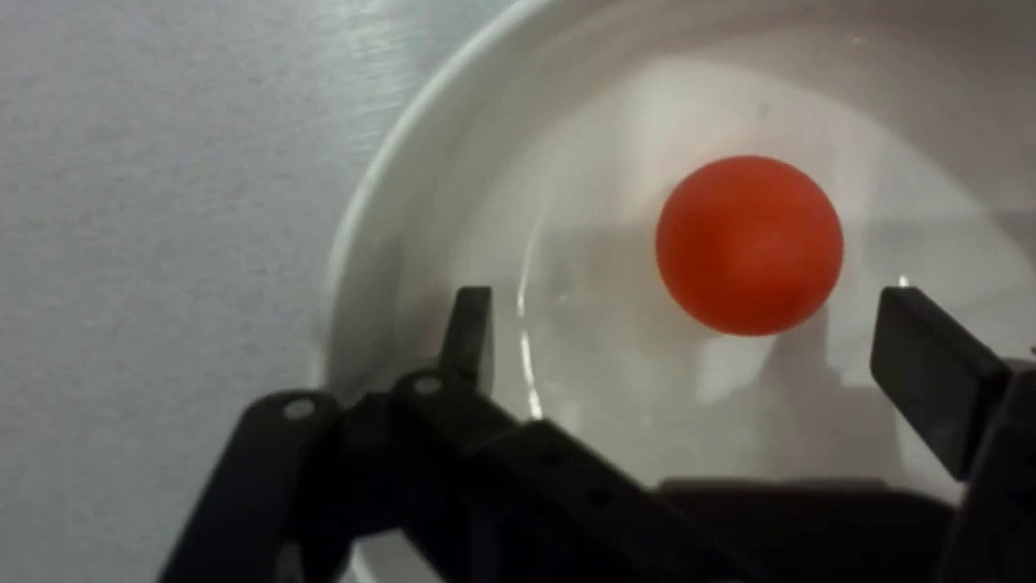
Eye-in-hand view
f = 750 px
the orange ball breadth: 4.1 cm
